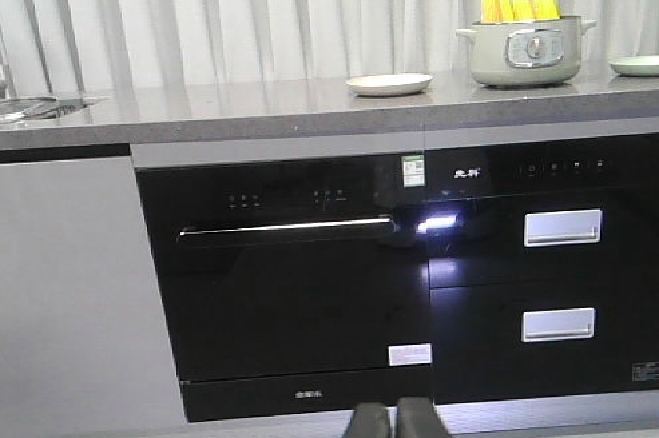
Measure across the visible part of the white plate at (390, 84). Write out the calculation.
Actual span: about 17.5 cm
Opposite edges: (349, 87), (429, 82)
Span in the image = sqrt((429 - 349)^2 + (87 - 82)^2) = 80 px
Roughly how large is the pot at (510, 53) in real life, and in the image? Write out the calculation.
Actual span: about 23.1 cm
Opposite edges: (470, 56), (581, 48)
Span in the image = sqrt((581 - 470)^2 + (56 - 48)^2) = 111 px
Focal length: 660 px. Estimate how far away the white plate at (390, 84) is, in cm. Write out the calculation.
Depth = focal length * actual span / span in the image = 660 * 17.5 / 80 = 144.4 cm
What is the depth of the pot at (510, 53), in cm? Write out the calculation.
Depth = focal length * actual span / span in the image = 660 * 23.1 / 111 = 137.4 cm
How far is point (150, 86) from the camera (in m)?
1.897
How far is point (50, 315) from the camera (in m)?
1.446
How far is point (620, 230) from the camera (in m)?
1.436
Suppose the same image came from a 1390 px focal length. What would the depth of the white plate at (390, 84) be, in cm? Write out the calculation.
Depth = focal length * actual span / span in the image = 1390 * 17.5 / 80 = 304.1 cm
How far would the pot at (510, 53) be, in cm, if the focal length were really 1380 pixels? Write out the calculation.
Depth = focal length * actual span / span in the image = 1380 * 23.1 / 111 = 287.2 cm
